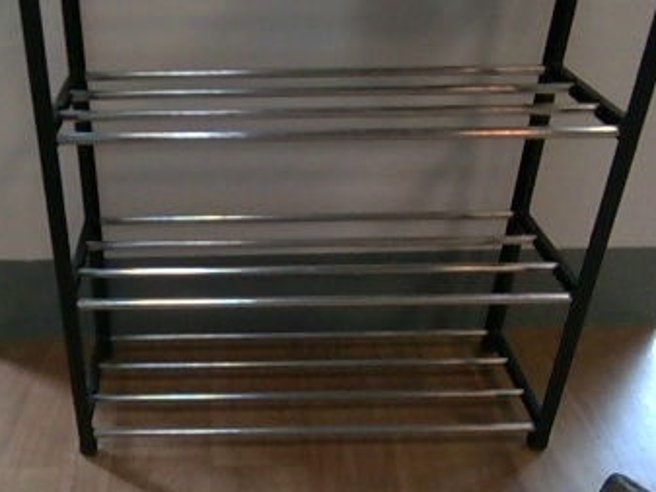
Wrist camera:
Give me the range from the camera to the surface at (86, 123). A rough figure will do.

The range from the camera to the surface at (86, 123) is 788 millimeters.

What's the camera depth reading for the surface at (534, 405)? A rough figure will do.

The camera depth at the surface at (534, 405) is 903 millimeters.

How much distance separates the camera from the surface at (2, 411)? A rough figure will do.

Looking through the camera, the surface at (2, 411) is about 844 millimeters away.

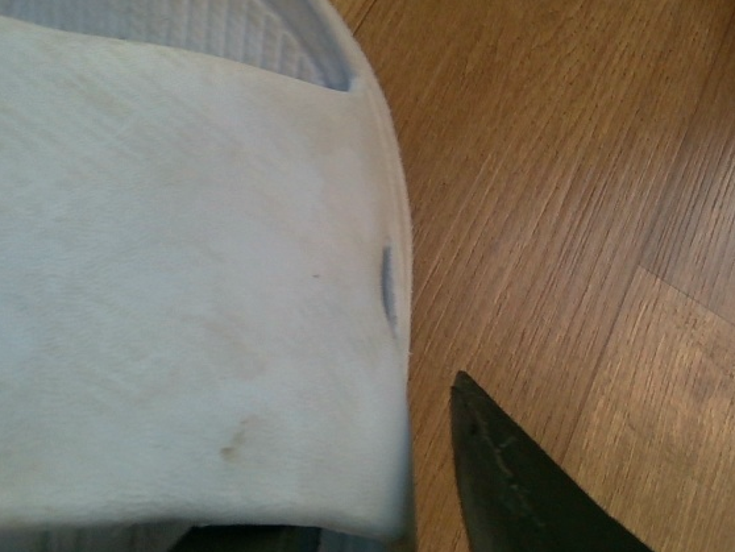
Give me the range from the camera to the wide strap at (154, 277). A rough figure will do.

The range from the camera to the wide strap at (154, 277) is 67 millimeters.

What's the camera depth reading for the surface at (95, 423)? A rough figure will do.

The camera depth at the surface at (95, 423) is 61 millimeters.

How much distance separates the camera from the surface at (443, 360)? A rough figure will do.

Looking through the camera, the surface at (443, 360) is about 135 millimeters away.

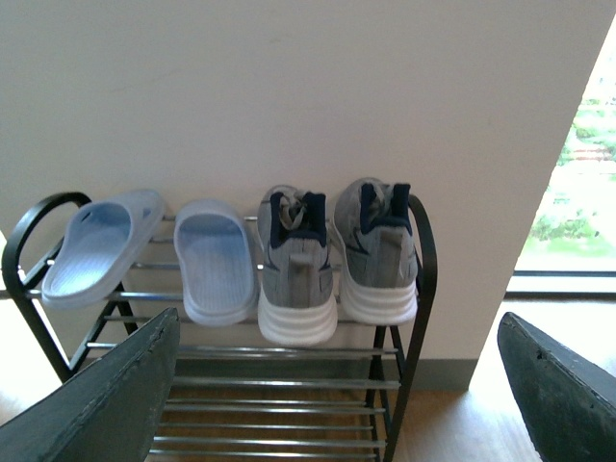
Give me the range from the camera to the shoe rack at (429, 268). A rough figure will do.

The range from the camera to the shoe rack at (429, 268) is 360 millimeters.

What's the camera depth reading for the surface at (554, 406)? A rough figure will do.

The camera depth at the surface at (554, 406) is 79 millimeters.

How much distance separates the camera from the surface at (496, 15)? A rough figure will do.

Looking through the camera, the surface at (496, 15) is about 433 millimeters away.

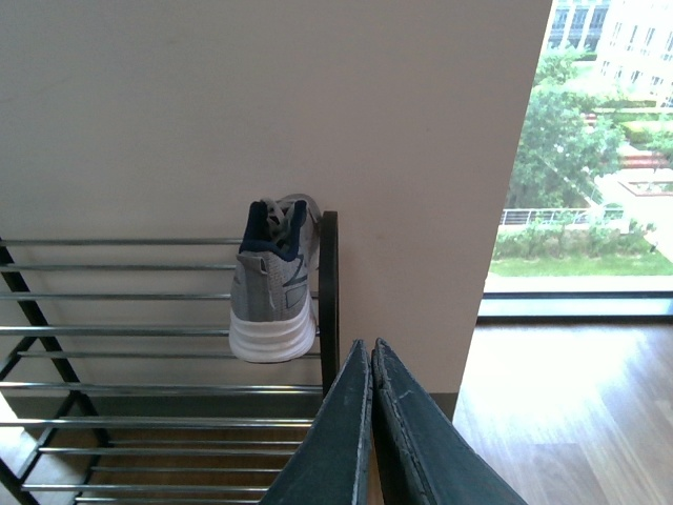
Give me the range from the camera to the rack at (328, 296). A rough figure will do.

The range from the camera to the rack at (328, 296) is 434 millimeters.

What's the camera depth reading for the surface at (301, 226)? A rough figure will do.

The camera depth at the surface at (301, 226) is 403 millimeters.

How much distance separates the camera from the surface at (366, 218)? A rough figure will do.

Looking through the camera, the surface at (366, 218) is about 584 millimeters away.

